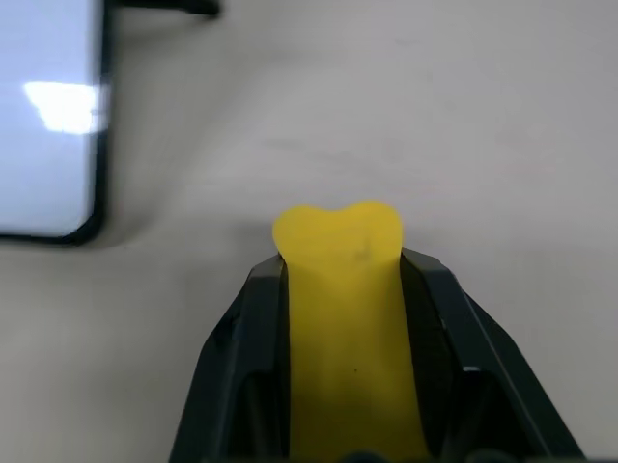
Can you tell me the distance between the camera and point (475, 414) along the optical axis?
0.063 metres

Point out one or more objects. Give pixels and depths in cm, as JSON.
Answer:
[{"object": "eraser", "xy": [340, 251], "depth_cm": 9.3}]

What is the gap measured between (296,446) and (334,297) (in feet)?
0.102

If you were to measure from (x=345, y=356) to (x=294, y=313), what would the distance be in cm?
1.4

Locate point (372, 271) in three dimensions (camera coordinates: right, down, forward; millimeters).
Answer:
(16, 10, 91)

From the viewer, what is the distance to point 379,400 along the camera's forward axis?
79 mm

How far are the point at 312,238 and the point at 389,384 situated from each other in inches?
1.46

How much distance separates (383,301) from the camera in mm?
87

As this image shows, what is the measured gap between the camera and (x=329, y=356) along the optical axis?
8.3cm

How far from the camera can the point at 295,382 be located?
80 millimetres

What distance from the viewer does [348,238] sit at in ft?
0.310

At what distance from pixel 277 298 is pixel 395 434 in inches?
1.42

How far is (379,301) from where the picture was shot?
0.284 feet

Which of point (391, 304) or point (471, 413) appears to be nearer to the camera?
point (471, 413)

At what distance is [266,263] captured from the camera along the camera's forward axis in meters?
0.088

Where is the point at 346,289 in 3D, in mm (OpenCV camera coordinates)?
(10, 14, 88)
